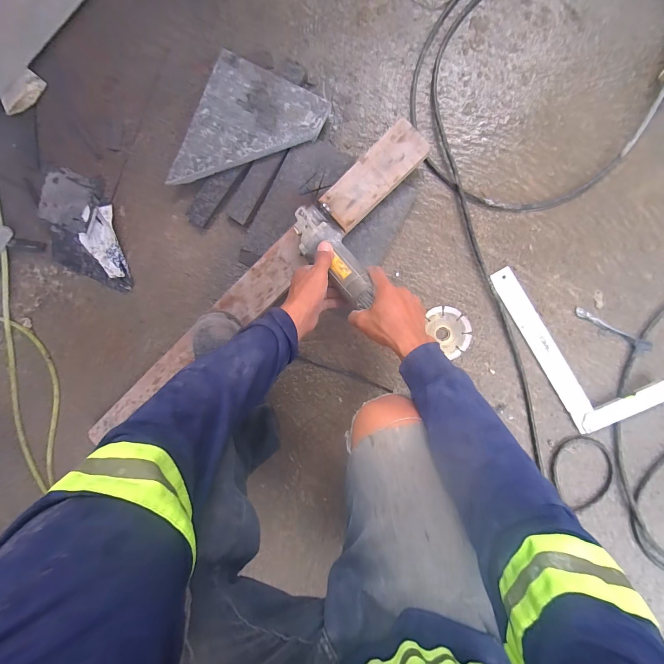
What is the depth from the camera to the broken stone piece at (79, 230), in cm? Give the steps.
Edges: (49, 170), (130, 290)
Real span across the line of sight ≈ 31.1 cm
Span in pixels = √((130 - 49)² + (290 - 170)²) = 145 px
Focal length ≈ 310 px
Distance from the camera = focal length × real span / span in pixels = 310 × 31.1 / 145 = 66.5 cm
